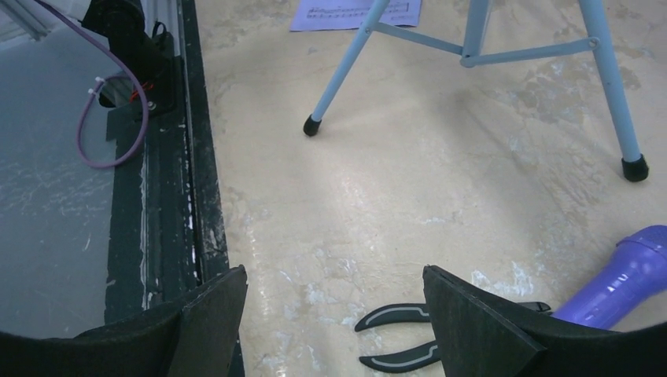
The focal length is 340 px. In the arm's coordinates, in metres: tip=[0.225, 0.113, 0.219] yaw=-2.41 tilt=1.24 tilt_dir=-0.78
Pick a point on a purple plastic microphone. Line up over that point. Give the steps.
Purple plastic microphone: at (621, 283)
Going straight down, the gripper lands at: (374, 333)
Error right in the picture ≈ 0.207 m
Error up in the picture ≈ 0.025 m
Picture right, in the arm's axes = (cos(yaw), sin(yaw)) = (cos(-2.41), sin(-2.41)) = (-0.744, -0.668)
Picture up, in the arm's axes = (-sin(yaw), cos(yaw)) = (0.668, -0.744)
Move = error right × picture right + error up × picture up = 0.207 × (-0.744, -0.668) + 0.025 × (0.668, -0.744) = (-0.137, -0.157) m
New position = tip + move = (0.225, 0.113) + (-0.137, -0.157) = (0.088, -0.044) m
Distance to move = √((-0.137)² + (-0.157)²) = 0.208 m
Lined up before the move (within 0.02 m)? 0.208 ≥ 0.02, so no
